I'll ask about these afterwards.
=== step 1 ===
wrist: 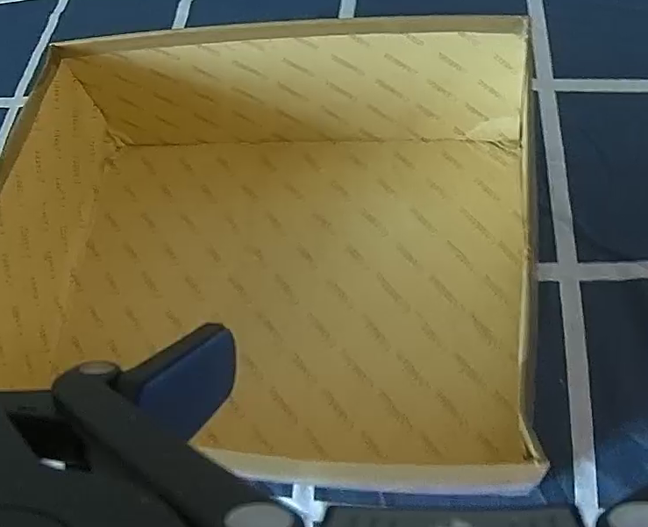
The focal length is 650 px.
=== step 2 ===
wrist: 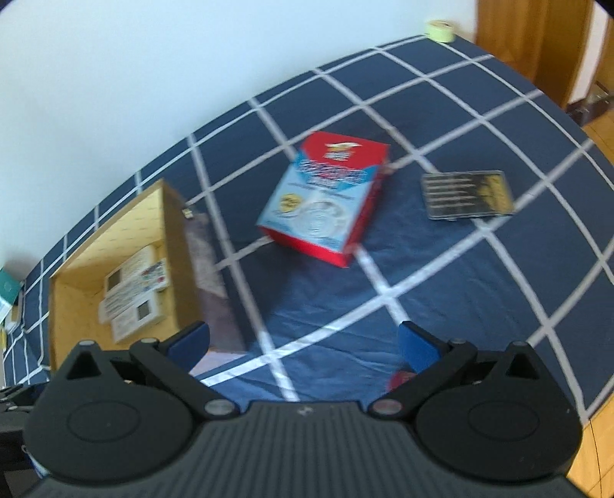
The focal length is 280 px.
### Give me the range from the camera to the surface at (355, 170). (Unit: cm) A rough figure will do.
33cm.

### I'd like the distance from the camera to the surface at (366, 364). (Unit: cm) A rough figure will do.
The depth is 29cm.

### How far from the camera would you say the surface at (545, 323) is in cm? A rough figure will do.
24cm or so.

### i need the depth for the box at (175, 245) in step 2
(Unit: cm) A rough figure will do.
That's 31cm.

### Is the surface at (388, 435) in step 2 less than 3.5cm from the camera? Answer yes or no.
No.

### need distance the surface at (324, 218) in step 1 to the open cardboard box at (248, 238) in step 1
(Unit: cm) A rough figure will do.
5cm or so.

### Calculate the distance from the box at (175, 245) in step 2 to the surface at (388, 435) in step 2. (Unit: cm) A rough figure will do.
Approximately 31cm.

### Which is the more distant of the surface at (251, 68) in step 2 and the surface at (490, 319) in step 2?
That would be the surface at (251, 68) in step 2.

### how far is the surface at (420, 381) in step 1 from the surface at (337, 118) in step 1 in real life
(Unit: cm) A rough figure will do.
Around 18cm, point to point.

